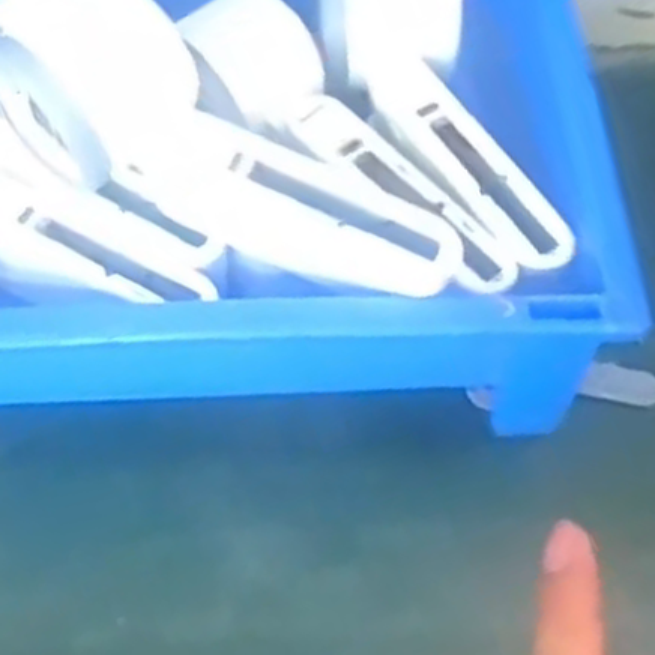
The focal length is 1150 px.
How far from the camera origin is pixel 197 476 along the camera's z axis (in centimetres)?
42.6

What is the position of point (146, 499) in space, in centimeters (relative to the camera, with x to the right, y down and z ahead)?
(-6.7, 6.4, 42.2)

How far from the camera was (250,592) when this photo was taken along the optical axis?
40.2 centimetres

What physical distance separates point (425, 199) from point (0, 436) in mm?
185

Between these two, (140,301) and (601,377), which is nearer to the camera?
(140,301)

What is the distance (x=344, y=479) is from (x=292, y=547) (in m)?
0.03

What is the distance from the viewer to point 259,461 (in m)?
0.43

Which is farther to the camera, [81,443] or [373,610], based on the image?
[81,443]

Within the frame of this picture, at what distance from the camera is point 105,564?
410mm

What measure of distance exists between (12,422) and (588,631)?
0.769 ft

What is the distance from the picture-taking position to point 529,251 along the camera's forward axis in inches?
15.48

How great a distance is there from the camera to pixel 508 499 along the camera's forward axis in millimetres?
423

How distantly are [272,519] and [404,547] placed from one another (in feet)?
0.16

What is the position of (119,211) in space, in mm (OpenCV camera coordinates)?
(-73, -41, 398)

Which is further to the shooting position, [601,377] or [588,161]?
[601,377]

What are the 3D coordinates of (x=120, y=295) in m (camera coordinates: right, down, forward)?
(-0.070, -0.011, 0.384)

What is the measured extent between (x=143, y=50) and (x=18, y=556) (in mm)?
185

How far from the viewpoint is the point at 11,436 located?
43.5cm

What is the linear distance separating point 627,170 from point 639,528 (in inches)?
5.93

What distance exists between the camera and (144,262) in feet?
1.29

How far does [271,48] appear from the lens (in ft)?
1.42
